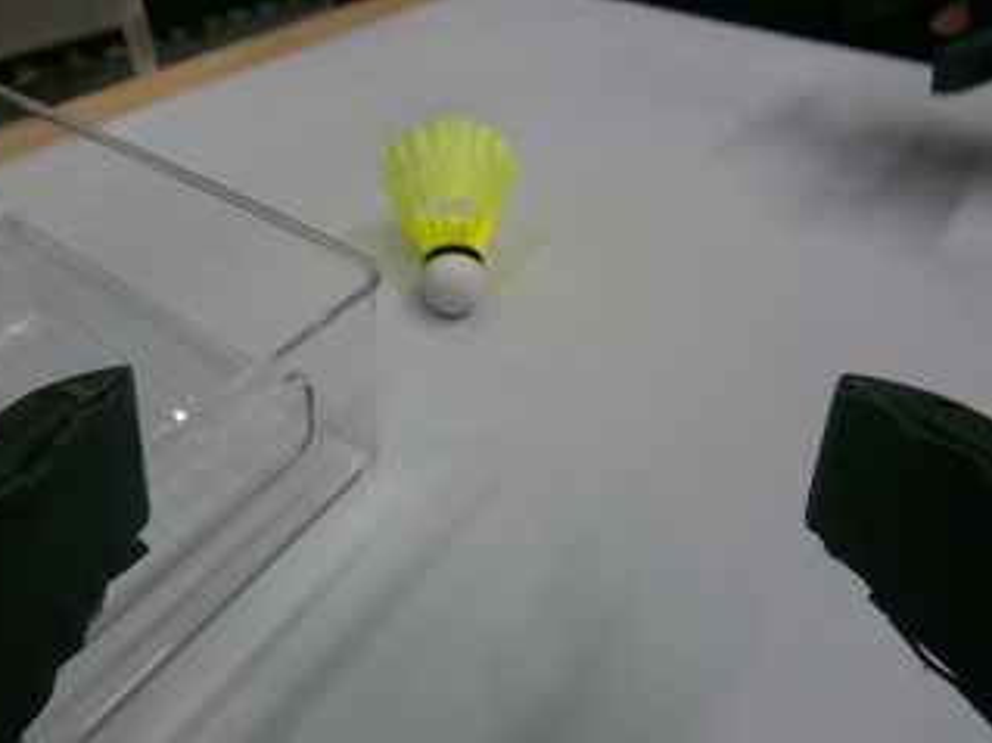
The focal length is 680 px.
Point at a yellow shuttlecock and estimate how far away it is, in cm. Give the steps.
Location: (449, 163)
Edges: (433, 124), (484, 277)
Apparent size = √((484 − 433)² + (277 − 124)²) = 161 px
Physical size ≈ 7.3 cm
Distance from the camera = focal length × physical size ÷ apparent size = 680 × 7.3 ÷ 161 = 30.8 cm
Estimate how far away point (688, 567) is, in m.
0.21
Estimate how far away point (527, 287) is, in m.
0.31
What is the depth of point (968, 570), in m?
0.07
